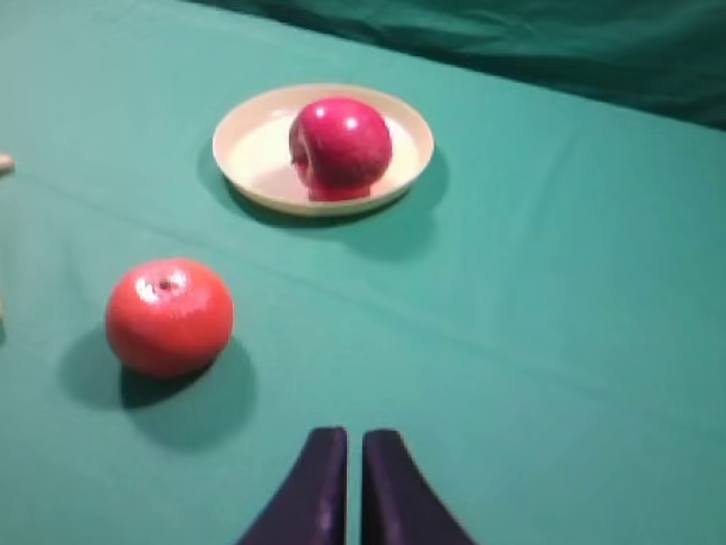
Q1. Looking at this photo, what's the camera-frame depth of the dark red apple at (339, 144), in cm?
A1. 45.7 cm

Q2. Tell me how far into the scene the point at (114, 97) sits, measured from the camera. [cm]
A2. 59.2 cm

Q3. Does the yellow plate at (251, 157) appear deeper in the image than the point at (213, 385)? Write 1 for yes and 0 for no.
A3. 1

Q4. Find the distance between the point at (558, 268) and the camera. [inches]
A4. 18.5 in

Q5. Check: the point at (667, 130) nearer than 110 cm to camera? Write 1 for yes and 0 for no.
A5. 1

